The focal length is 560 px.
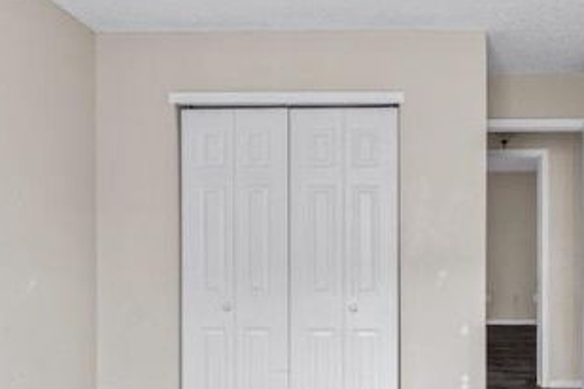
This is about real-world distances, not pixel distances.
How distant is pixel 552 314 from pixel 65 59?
13.2ft

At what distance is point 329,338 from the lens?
301 centimetres

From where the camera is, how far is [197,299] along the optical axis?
10.3 ft

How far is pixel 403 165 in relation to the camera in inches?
117

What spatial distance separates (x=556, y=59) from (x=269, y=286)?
2231 mm

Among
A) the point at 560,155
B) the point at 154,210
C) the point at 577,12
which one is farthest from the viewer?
the point at 560,155

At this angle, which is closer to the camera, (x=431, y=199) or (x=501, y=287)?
(x=431, y=199)

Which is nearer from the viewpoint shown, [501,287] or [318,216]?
[318,216]

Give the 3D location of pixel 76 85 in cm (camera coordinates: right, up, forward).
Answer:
(-107, 54, 311)

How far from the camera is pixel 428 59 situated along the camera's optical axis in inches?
118

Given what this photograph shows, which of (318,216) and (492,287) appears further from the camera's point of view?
(492,287)

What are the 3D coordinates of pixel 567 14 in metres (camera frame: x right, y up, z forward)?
(1.37, 0.89, 2.69)

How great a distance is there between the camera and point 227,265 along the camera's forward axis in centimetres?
313

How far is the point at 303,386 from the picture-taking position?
9.87 ft

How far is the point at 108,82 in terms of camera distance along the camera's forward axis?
3.28 metres

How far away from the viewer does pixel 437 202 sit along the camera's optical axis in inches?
115

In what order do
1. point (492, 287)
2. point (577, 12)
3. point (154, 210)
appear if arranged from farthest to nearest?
point (492, 287) > point (154, 210) > point (577, 12)

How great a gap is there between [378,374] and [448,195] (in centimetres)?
104

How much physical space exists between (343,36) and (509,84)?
1362 millimetres

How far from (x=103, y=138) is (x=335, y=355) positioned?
1.73 m

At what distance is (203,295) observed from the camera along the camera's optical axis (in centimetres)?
314

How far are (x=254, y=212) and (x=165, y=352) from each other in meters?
0.90

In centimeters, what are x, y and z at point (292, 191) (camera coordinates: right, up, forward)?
(1, 1, 310)
